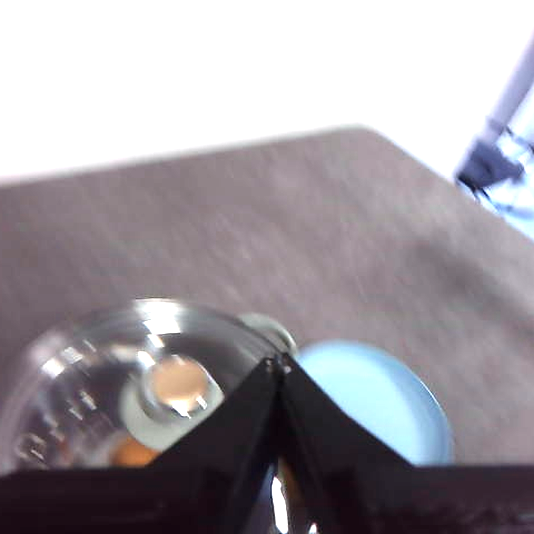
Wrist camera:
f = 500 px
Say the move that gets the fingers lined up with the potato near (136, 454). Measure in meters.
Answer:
left 0.110 / down 0.202
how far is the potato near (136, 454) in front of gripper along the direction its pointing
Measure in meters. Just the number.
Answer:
0.203
